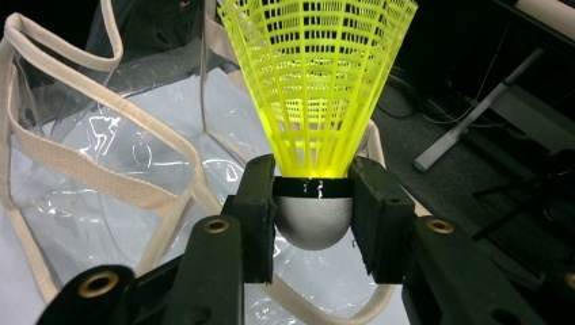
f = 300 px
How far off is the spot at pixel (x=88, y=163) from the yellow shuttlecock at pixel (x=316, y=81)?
163 mm.
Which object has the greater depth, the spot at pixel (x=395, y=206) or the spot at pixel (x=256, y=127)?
The spot at pixel (x=256, y=127).
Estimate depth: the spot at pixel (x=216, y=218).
72 mm.
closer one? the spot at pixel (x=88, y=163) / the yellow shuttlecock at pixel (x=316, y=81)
The yellow shuttlecock at pixel (x=316, y=81).
